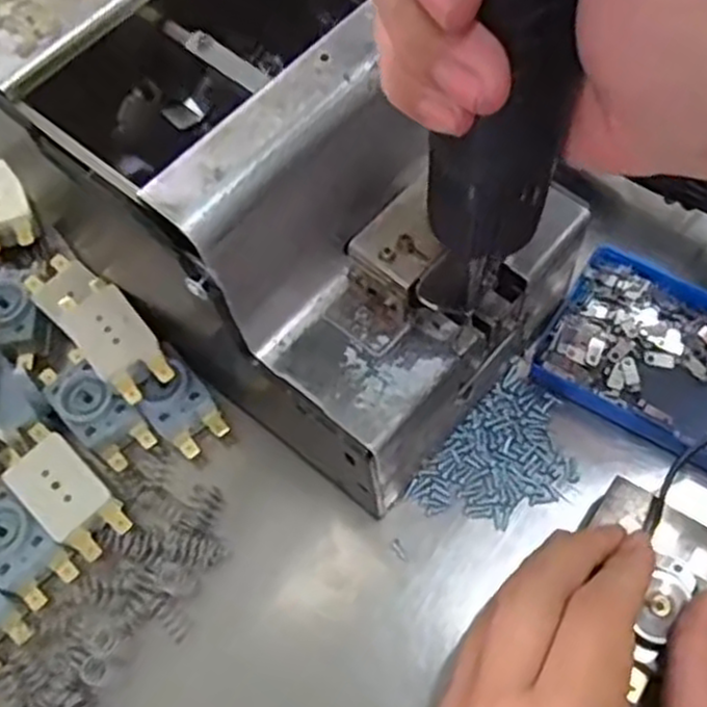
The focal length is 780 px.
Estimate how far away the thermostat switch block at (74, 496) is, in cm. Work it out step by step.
Opposite edges: (15, 458), (100, 555)
Physical span ≈ 5.1 cm
Span in pixels = sqrt((100 - 15)^2 + (555 - 458)^2) = 129 px
Depth = focal length * physical span / span in pixels = 780 * 5.1 / 129 = 30.8 cm
